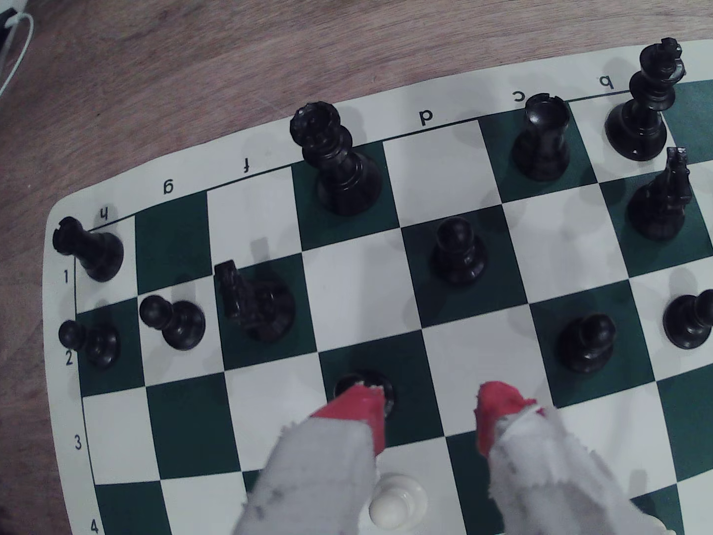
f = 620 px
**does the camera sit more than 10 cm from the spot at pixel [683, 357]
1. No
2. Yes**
2

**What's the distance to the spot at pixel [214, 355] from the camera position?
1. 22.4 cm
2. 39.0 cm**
1

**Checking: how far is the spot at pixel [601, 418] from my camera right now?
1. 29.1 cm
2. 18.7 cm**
2

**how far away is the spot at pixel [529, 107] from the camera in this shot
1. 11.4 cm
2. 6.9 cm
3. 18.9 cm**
3

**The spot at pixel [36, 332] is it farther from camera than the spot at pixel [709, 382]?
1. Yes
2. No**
1

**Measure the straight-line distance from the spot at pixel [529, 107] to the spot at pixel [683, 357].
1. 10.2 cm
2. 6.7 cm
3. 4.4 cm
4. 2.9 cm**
1

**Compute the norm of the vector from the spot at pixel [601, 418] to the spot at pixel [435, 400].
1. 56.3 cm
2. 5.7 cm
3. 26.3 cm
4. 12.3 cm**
2

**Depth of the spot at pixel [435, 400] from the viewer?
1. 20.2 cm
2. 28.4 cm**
1

